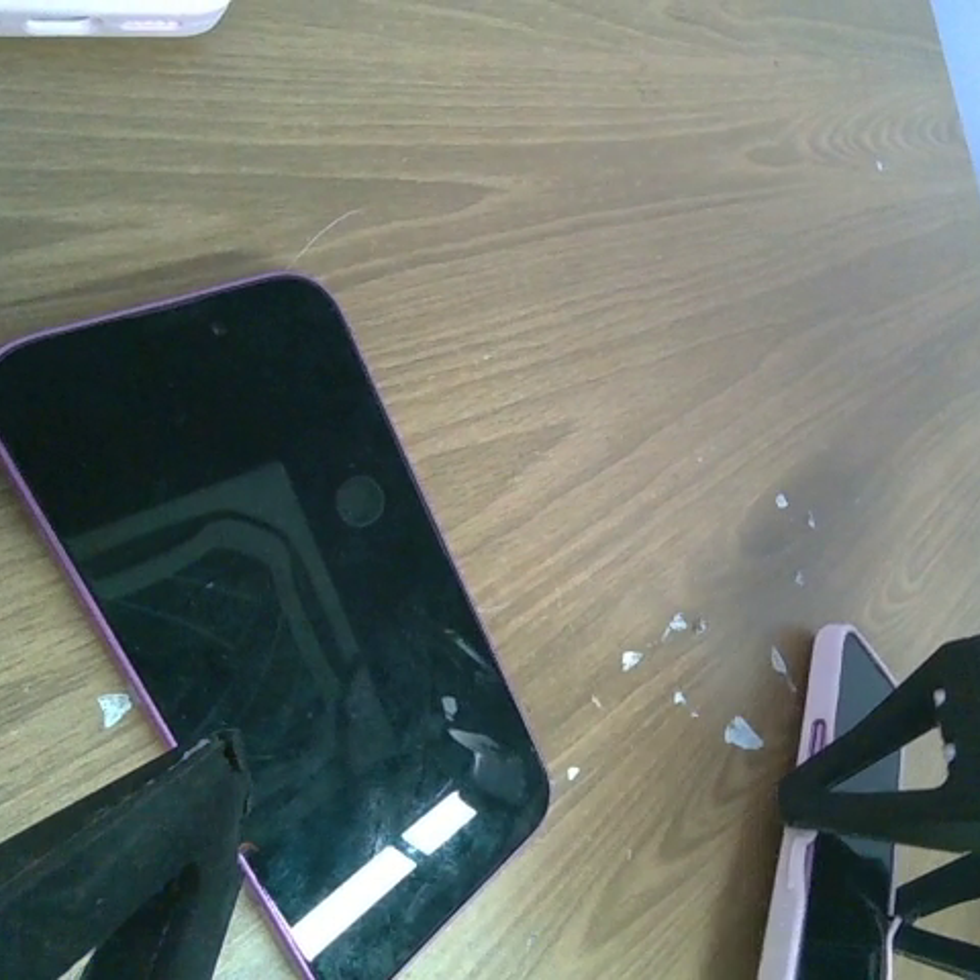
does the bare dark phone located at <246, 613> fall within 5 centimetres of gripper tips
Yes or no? no
